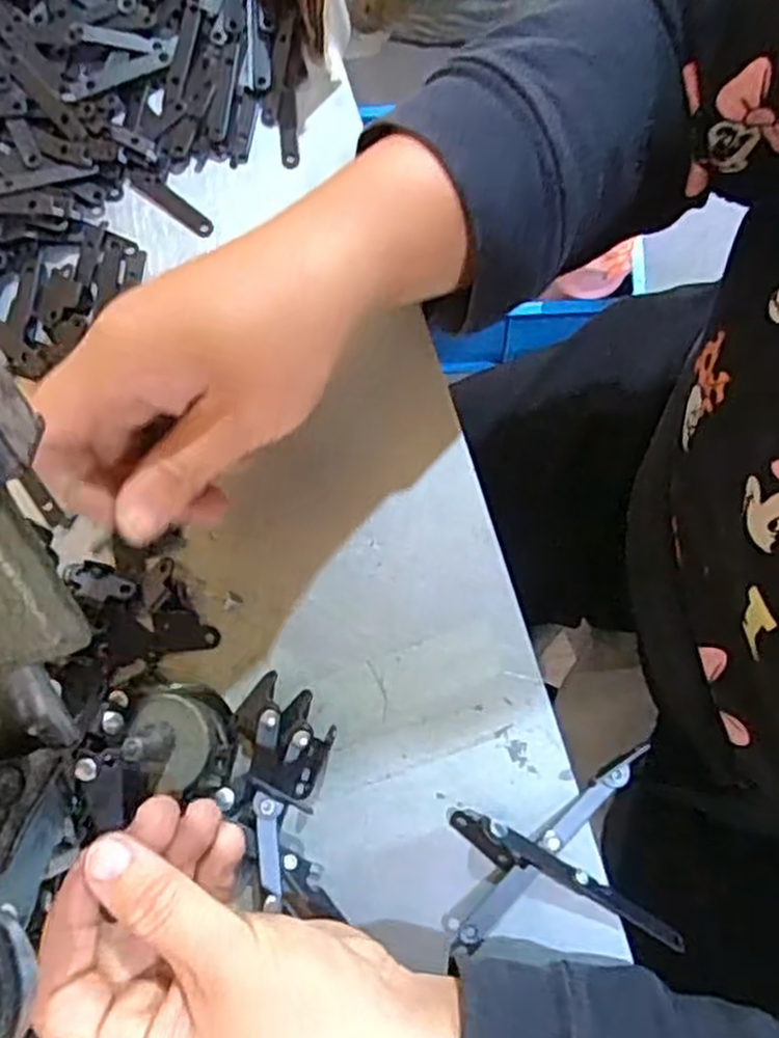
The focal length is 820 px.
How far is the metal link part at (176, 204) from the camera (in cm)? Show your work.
Edges: (130, 171), (211, 233)
Physical span ≈ 4.8 cm
Span in pixels = √((211 - 130)² + (233 - 171)²) = 102 px
Distance from the camera = focal length · physical span / span in pixels = 820 · 4.8 / 102 = 38.6 cm
